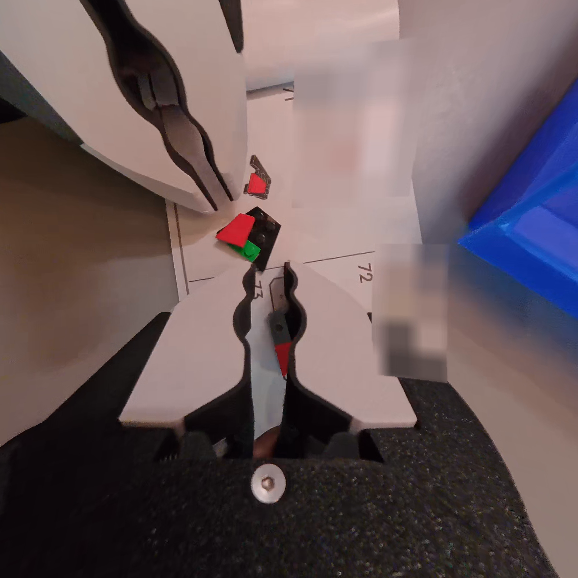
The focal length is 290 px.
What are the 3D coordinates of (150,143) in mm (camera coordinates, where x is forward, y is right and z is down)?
(102, -52, -54)

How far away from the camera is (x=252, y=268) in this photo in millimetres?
118

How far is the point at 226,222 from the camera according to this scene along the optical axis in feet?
0.495

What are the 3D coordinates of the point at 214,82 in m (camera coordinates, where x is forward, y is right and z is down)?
(0.099, -0.027, -0.073)

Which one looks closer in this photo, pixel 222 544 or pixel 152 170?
pixel 222 544

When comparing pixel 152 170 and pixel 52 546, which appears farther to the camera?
pixel 152 170

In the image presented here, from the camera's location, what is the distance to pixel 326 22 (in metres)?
0.143

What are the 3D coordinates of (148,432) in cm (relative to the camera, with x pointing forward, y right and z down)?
(6.0, -3.0, 3.0)

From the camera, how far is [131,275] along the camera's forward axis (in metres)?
0.154

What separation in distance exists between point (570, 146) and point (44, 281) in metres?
0.234

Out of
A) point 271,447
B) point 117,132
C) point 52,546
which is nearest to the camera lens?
point 52,546

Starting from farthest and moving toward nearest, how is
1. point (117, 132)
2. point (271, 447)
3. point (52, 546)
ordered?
point (271, 447) → point (117, 132) → point (52, 546)

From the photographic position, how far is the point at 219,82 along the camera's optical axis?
0.326 feet

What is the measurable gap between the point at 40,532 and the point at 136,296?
0.400ft

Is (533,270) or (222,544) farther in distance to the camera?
(533,270)

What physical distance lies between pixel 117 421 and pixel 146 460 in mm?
13

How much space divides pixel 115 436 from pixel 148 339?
0.092 ft

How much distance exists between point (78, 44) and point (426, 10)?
162 millimetres

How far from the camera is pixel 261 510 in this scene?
4.7 centimetres

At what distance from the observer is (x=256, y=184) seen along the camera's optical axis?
15.0 cm

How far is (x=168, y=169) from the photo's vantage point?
110 millimetres

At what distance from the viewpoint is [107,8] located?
0.092m

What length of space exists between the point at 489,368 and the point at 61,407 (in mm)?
172
